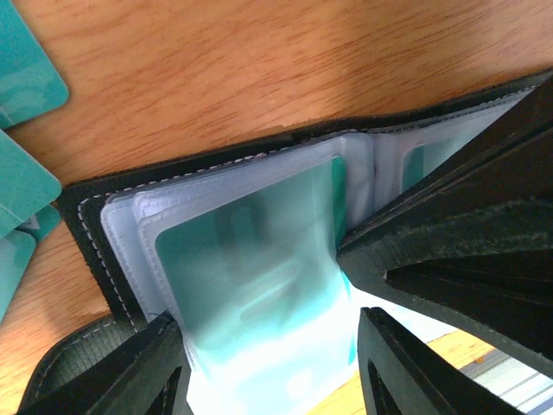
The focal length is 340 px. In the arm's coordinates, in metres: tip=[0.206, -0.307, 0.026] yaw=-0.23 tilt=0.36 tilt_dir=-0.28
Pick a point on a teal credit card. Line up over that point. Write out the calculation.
Teal credit card: at (251, 258)
Spot straight below the gripper: (270, 312)
Gap right in the picture ≈ -0.005 m
Gap up in the picture ≈ 0.019 m
Picture right, in the arm's axes = (cos(yaw), sin(yaw)) = (cos(-0.23), sin(-0.23)) = (0.974, -0.228)
Picture up, in the arm's axes = (-sin(yaw), cos(yaw)) = (0.228, 0.974)
Move = gap right × picture right + gap up × picture up = -0.005 × (0.974, -0.228) + 0.019 × (0.228, 0.974) = (-0.001, 0.020) m
Target = tip + move = (0.206, -0.307) + (-0.001, 0.020) = (0.205, -0.287) m
Length of the move = √((-0.001)² + 0.020²) = 0.02002 m
Lined up already (within 0.02 m)? 0.02002 ≥ 0.02, so no
